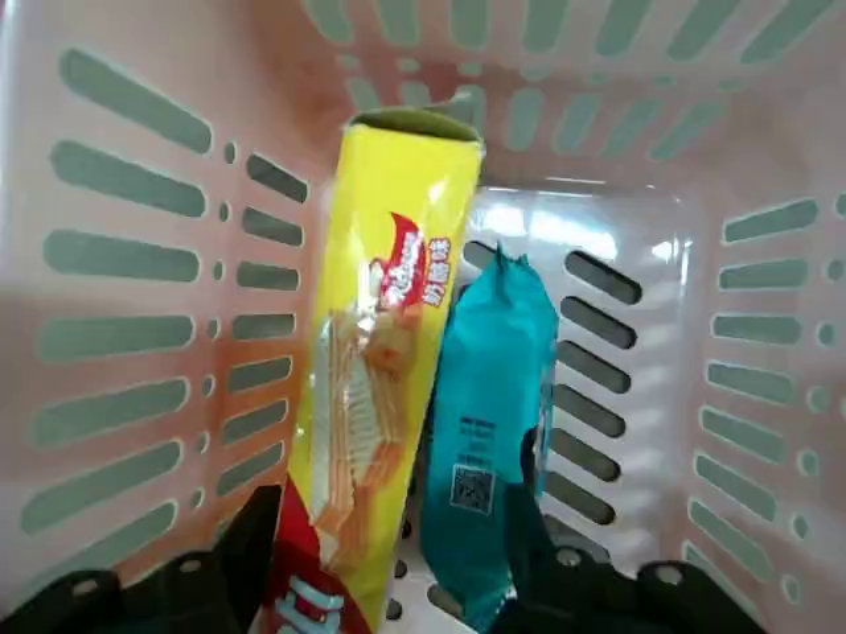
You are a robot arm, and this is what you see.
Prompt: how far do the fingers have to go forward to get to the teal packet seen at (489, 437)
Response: 0.7 centimeters

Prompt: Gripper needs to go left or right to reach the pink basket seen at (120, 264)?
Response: left

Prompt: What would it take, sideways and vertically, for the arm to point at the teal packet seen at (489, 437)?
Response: 2.9 centimeters right; 1.7 centimeters up

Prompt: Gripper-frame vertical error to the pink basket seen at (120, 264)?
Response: 7.1 centimeters up

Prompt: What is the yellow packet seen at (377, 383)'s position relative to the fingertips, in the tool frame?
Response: 0.2 centimeters left; 4.4 centimeters up; 3.5 centimeters back

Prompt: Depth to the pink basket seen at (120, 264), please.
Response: 10.4 centimeters

